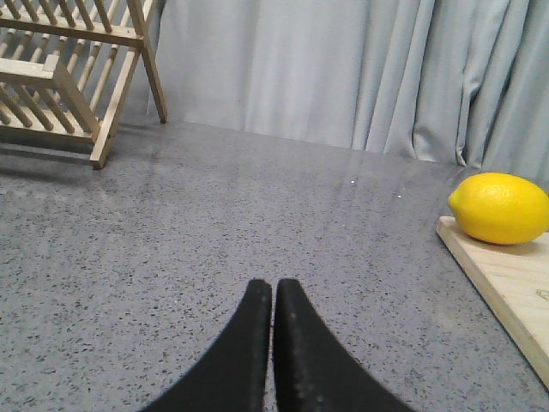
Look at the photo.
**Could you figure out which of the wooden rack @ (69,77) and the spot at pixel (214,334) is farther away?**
The wooden rack @ (69,77).

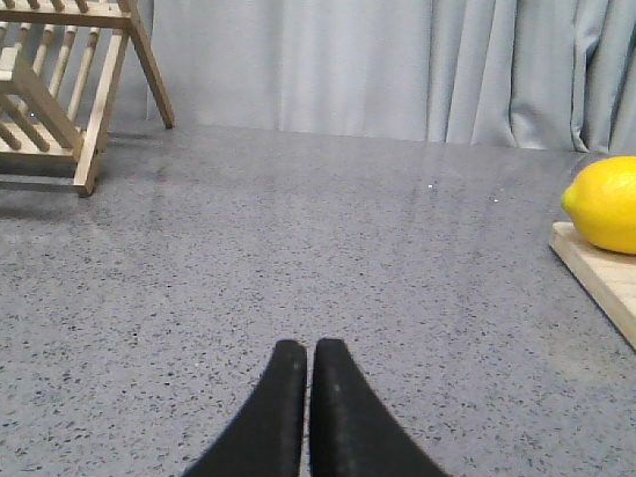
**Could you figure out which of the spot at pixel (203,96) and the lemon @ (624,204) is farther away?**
The spot at pixel (203,96).

